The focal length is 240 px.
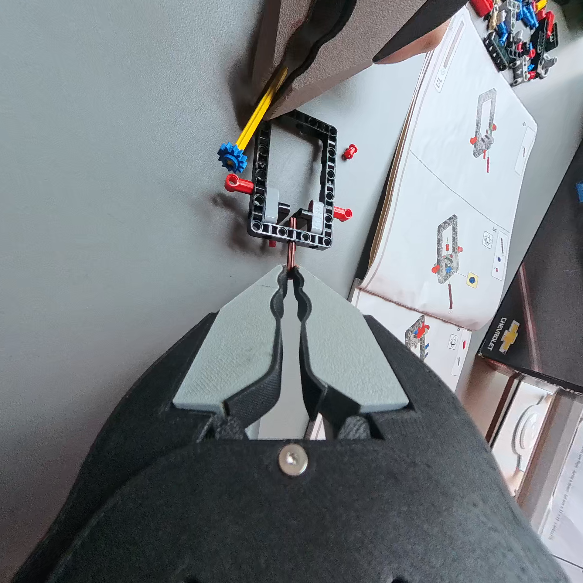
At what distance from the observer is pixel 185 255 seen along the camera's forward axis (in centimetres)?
15.2

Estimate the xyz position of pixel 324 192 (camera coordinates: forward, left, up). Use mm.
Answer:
(163, -22, 66)

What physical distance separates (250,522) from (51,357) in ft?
0.492

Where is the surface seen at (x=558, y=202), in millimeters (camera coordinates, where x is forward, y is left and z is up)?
(333, -363, 120)

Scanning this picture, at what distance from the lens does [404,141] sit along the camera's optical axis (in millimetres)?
208

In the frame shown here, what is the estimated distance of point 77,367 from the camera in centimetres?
13.6

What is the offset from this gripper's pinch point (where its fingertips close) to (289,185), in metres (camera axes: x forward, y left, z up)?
(0.022, 0.001, 0.062)

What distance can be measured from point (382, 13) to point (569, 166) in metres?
0.421

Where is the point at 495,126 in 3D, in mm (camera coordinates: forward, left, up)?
(262, -219, 177)

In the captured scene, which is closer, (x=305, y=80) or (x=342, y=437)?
(x=342, y=437)

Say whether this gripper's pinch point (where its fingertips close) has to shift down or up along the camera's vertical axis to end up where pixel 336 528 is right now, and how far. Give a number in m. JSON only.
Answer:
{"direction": "down", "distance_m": 0.054}

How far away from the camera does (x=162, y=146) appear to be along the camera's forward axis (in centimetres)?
13.9

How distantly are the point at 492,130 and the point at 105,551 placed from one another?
0.394 metres

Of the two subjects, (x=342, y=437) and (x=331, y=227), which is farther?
(x=331, y=227)

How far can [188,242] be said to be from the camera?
152 millimetres

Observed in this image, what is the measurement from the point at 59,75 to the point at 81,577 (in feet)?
0.607

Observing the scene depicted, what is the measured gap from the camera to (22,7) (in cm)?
10.9

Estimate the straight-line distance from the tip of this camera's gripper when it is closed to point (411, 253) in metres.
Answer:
0.133

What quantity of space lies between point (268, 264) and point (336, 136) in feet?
0.328

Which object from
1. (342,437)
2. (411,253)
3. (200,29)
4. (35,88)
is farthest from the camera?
(411,253)

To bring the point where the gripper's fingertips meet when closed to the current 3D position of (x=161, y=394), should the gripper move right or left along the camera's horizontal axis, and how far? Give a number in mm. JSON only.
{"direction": "left", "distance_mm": 35}

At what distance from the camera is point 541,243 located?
32.4 cm

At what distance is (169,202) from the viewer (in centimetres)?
14.4

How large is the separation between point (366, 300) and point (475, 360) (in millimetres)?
217

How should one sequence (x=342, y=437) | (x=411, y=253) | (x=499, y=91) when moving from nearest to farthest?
(x=342, y=437) < (x=411, y=253) < (x=499, y=91)

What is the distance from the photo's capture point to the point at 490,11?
226mm
